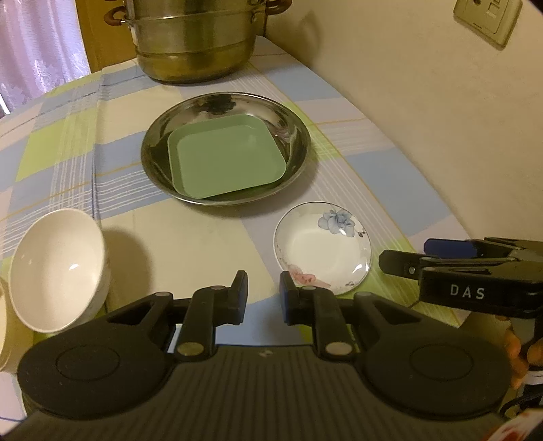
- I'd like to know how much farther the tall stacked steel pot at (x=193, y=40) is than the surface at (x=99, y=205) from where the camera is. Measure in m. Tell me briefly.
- 0.08 m more distance.
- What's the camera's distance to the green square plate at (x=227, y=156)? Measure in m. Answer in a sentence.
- I'd say 0.33 m.
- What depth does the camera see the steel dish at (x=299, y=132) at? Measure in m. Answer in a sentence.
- The depth is 0.32 m.
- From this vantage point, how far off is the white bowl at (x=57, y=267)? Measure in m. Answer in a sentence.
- It's 0.20 m away.
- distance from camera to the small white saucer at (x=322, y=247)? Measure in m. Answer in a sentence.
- Its depth is about 0.27 m.
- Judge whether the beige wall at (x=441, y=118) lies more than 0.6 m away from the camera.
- No
